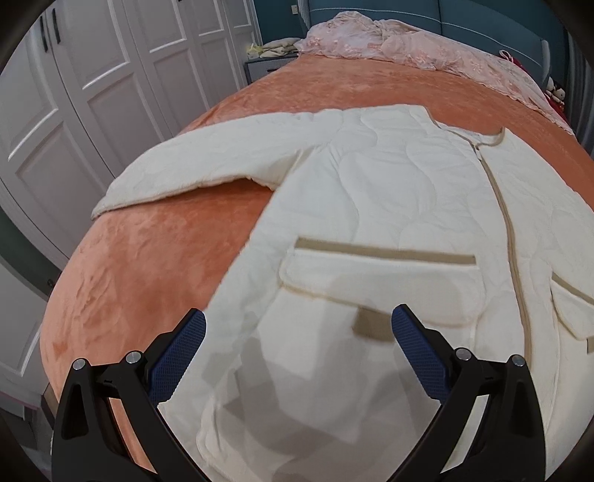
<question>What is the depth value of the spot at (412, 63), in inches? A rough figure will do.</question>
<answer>29</answer>
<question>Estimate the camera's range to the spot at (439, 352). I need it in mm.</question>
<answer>65</answer>
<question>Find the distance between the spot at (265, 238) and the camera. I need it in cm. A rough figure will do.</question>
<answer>19</answer>
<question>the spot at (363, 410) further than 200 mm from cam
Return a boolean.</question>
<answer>false</answer>
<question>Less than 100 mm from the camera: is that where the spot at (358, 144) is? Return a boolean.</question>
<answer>false</answer>
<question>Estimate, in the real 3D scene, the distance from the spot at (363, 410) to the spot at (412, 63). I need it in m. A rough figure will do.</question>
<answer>1.23</answer>
